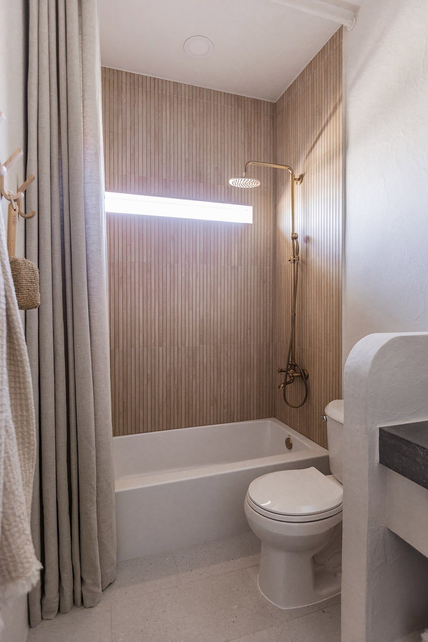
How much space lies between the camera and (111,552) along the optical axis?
63.0 inches

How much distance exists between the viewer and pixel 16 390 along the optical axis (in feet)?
2.16

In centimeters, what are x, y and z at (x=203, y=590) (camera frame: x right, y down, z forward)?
(-4, 119, 160)

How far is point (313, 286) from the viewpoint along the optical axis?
229 cm

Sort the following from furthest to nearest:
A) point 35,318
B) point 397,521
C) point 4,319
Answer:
point 35,318, point 397,521, point 4,319

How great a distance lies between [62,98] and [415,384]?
65.5 inches

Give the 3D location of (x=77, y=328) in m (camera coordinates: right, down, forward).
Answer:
(-0.56, 0.03, 1.48)

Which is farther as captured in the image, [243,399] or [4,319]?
[243,399]

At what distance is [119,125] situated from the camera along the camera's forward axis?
2.37m

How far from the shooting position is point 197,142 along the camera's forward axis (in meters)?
2.54

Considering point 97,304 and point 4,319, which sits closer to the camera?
point 4,319

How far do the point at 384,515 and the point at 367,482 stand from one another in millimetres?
118

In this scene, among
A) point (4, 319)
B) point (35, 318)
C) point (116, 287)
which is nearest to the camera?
point (4, 319)

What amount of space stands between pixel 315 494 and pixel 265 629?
0.53 meters

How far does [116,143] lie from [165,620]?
8.40 feet

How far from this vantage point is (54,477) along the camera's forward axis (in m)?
1.45

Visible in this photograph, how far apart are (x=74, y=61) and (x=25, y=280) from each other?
1.10m

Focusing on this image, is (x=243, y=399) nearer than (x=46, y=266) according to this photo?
No

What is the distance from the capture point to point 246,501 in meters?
1.61

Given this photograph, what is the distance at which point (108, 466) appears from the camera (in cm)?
157

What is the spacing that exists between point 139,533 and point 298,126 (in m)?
2.61

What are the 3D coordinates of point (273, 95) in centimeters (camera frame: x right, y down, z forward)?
(43, -165, 265)

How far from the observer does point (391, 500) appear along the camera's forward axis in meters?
1.05
